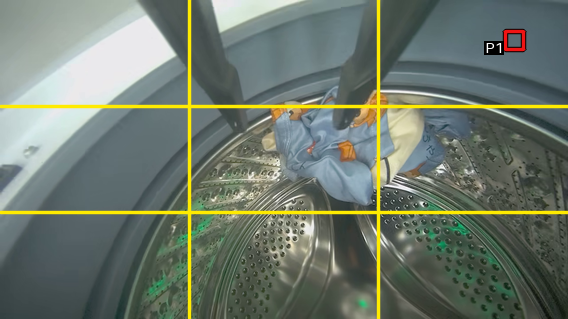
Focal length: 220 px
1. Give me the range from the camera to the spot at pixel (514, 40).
0.124 meters
